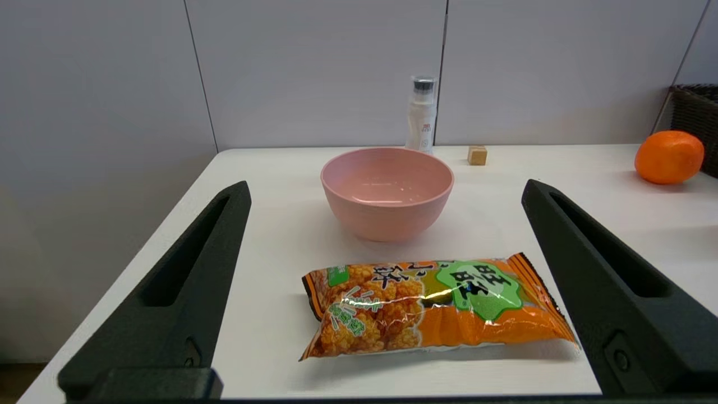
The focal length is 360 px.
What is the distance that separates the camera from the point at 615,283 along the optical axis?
0.077 m

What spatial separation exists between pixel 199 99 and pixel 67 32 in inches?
8.47

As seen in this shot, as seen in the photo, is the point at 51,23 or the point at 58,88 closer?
the point at 51,23

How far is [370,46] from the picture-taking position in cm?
58.7

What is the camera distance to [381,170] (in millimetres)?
479

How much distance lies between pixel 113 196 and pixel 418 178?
25.34 inches

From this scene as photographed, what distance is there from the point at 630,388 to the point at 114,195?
34.30 inches

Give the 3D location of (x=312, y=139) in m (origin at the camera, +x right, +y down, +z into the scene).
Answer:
(-0.097, -0.124, 0.670)

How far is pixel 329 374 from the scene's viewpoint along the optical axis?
0.907ft

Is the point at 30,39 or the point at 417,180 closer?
the point at 417,180

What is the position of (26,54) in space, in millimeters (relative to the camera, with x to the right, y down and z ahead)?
(-555, -250, 590)

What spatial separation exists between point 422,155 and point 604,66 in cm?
40.3

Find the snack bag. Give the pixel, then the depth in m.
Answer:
(437,305), 0.279 m

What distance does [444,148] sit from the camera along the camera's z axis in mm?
664

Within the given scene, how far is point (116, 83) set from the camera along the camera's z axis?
615mm

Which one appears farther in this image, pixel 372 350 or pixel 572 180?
pixel 572 180

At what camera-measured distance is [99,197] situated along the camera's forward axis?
735 millimetres

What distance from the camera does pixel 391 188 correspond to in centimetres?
47.4
